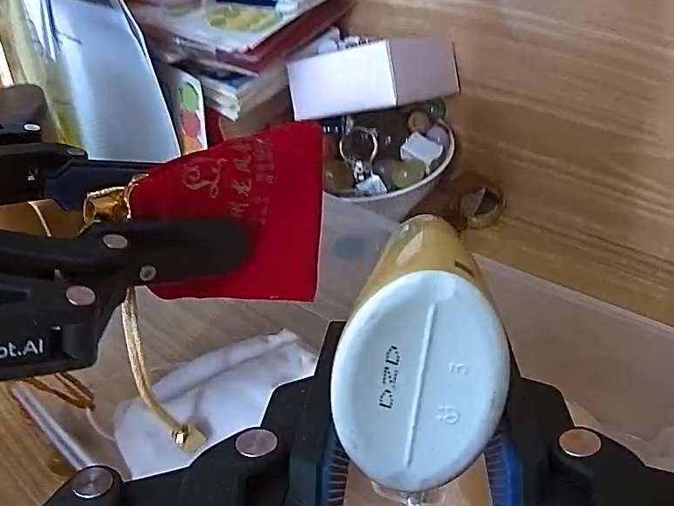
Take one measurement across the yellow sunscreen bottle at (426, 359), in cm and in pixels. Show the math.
Physical span ≈ 2.8 cm
Opposite edges: (345, 326), (507, 393)
Span in pixels = √((507 − 345)² + (393 − 326)²) = 175 px
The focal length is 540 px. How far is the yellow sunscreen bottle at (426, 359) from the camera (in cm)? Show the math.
Distance = focal length × physical span ÷ span in pixels = 540 × 2.8 ÷ 175 = 8.6 cm
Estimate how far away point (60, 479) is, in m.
0.20
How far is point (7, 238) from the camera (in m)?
0.11
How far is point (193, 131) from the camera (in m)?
0.29
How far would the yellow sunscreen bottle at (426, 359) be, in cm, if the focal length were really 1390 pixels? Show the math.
Distance = focal length × physical span ÷ span in pixels = 1390 × 2.8 ÷ 175 = 22.2 cm
